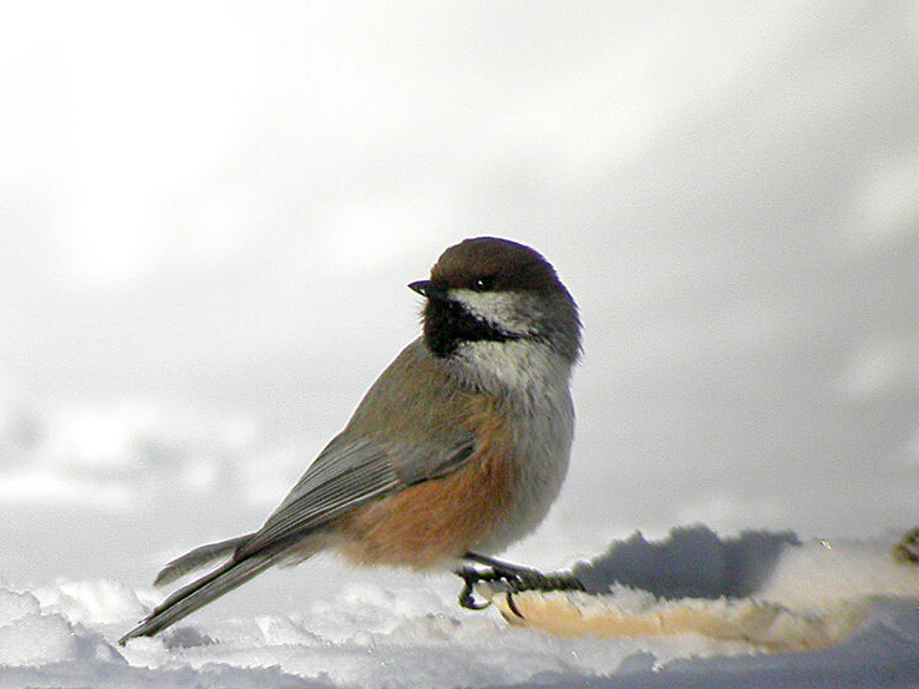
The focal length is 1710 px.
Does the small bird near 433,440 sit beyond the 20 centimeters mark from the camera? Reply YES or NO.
YES
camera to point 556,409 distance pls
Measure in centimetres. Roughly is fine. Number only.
38
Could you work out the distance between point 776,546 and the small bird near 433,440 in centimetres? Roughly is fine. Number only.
8
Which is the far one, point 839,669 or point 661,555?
point 661,555
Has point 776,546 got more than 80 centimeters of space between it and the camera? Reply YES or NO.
NO
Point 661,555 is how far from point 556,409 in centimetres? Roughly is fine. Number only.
4
